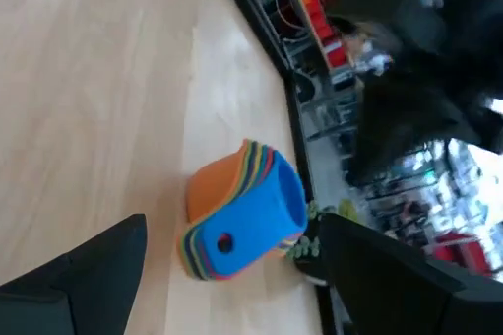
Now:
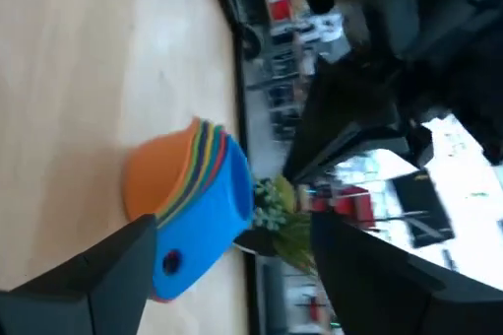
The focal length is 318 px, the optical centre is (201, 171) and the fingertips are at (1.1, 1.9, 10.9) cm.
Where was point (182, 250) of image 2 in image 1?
[233, 234]
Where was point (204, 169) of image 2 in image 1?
[254, 176]
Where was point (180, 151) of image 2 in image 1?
[233, 165]
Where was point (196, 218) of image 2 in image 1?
[245, 209]
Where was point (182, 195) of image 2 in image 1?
[235, 195]
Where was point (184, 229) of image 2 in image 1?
[235, 216]
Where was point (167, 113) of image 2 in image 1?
[223, 146]
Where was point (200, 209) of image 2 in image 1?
[249, 201]
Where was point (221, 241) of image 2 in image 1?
[274, 237]
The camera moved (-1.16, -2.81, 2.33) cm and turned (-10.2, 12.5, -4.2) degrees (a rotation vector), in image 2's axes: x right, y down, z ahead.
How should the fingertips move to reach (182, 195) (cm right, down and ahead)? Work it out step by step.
In image 1: (235, 195)
Lens distortion: small
With the camera's turn undone = (235, 195) rotated by (10.2, -12.5, 4.2) degrees = (165, 138)
Shift in y = 138 - 195 = -57 px
Pixels from centre = 138 - 171 = -33 px
Depth = (focal length * move down - pixels from centre * move ahead) / shift = (318 * (-2.81) - (-33) * 2.33) / (-57) = (-893.58 - (-76.89)) / (-57) = -816.69 / (-57) = 14.3 cm
Right of the camera = (x - centre x) * depth / focal length = (182 - 201) * 14.3 / 318 = -0.9 cm
Down from the camera = (y - centre y) * depth / focal length = (195 - 171) * 14.3 / 318 = 1.1 cm
Offset = (right, down, depth) - fingertips = (-0.9, 1.1, 14.3) - (1.1, 1.9, 10.9) = (-2.0, -0.8, 3.4) cm
Between the fingers? no
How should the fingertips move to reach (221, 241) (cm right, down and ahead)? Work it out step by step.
In image 1: (274, 237)
Lens distortion: small
With the camera's turn undone = (274, 237) rotated by (10.2, -12.5, 4.2) degrees = (200, 181)
Shift in y = 181 - 241 = -60 px
Pixels from centre = 181 - 171 = 10 px
Depth = (focal length * move down - pixels from centre * move ahead) / shift = (318 * (-2.81) - 10 * 2.33) / (-60) = (-893.58 - 23.3) / (-60) = -916.88 / (-60) = 15.3 cm
Right of the camera = (x - centre x) * depth / focal length = (221 - 201) * 15.3 / 318 = 1.0 cm
Down from the camera = (y - centre y) * depth / focal length = (241 - 171) * 15.3 / 318 = 3.4 cm
Offset = (right, down, depth) - fingertips = (1.0, 3.4, 15.3) - (1.1, 1.9, 10.9) = (-0.1, 1.5, 4.4) cm
Between the fingers? no
